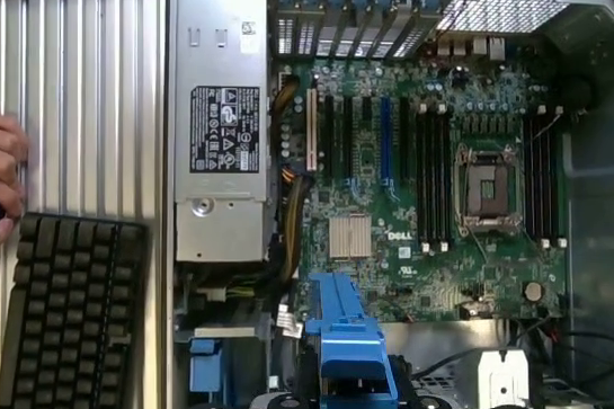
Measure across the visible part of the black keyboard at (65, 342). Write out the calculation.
Actual size: about 12.2 cm
Edge pixels: (4, 334), (128, 352)
Size in pixels = sqrt((128 - 4)^2 + (352 - 334)^2) = 125 px
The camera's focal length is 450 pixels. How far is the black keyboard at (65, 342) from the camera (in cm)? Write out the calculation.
Depth = focal length * actual size / size in pixels = 450 * 12.2 / 125 = 43.9 cm
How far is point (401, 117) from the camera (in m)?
0.48
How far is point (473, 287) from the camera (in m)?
0.49
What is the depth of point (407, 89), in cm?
49.1
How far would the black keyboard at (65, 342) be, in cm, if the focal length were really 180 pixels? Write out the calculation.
Depth = focal length * actual size / size in pixels = 180 * 12.2 / 125 = 17.6 cm
